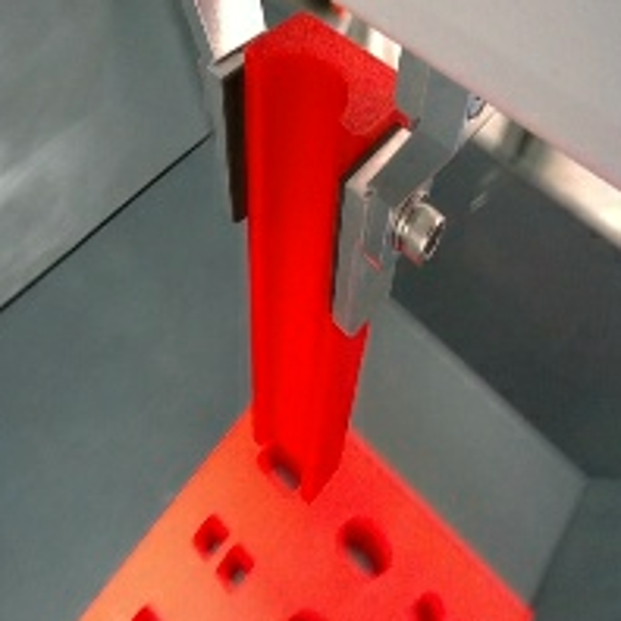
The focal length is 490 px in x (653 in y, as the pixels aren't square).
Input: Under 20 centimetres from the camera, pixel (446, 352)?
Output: Nope
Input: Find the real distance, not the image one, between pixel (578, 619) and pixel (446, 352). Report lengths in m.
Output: Around 0.200 metres.
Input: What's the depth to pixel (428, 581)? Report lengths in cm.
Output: Roughly 34.2 centimetres.
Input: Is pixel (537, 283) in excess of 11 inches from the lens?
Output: Yep
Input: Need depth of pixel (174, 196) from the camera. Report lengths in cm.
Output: It's roughly 55.9 centimetres from the lens.
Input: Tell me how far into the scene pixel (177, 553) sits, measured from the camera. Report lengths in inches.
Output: About 13.2 inches.
